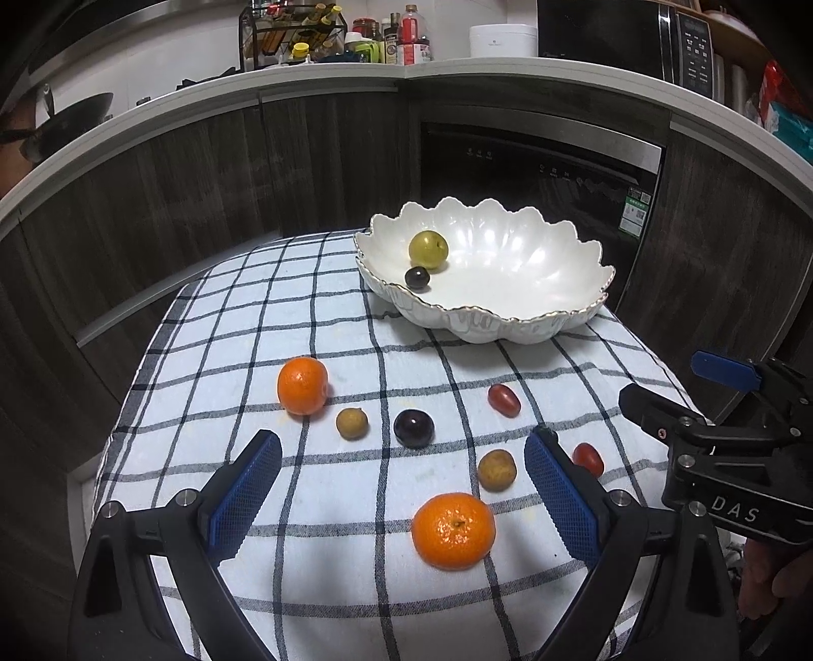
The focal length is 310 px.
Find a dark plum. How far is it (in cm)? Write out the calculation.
Position in the image: (413, 428)
Edge pixels: (393, 428), (434, 428)
Size in the image = 434 − 393 = 41 px
True size ≈ 2.8 cm
Depth = focal length × true size ÷ size in the image = 310 × 2.8 ÷ 41 = 21.2 cm
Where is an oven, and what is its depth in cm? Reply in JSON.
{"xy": [538, 178], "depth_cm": 51.8}
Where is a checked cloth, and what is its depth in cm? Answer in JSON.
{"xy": [325, 316], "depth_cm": 33.3}
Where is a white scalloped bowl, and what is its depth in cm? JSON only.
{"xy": [534, 300], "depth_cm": 33.2}
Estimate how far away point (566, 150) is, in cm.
43.6
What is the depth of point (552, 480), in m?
0.085
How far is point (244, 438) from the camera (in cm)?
21.8
